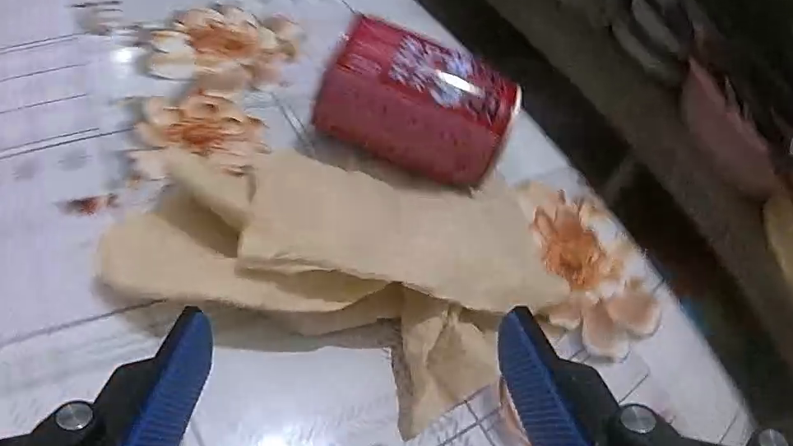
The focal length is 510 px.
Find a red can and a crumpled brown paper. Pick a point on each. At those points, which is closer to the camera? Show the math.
Red can: at (415, 100), depth ≈ 22.3 cm
Crumpled brown paper: at (350, 248), depth ≈ 18.3 cm
Compare the depths: 18.3 < 22.3
Closer to the camera: crumpled brown paper
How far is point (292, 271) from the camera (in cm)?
16.9
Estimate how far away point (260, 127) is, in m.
0.256
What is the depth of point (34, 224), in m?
0.184
